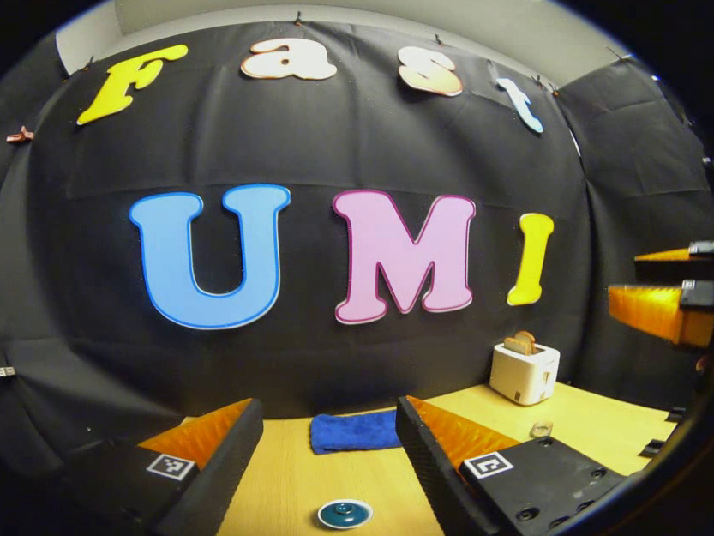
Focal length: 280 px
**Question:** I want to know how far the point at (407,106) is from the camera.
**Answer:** approximately 60.6 cm

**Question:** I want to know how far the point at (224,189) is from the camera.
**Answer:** approximately 49.1 cm

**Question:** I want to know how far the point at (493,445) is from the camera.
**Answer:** approximately 7.5 cm

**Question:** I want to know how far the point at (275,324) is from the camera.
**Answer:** approximately 54.8 cm

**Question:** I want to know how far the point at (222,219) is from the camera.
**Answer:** approximately 49.4 cm

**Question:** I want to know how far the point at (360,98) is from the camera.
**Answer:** approximately 57.6 cm

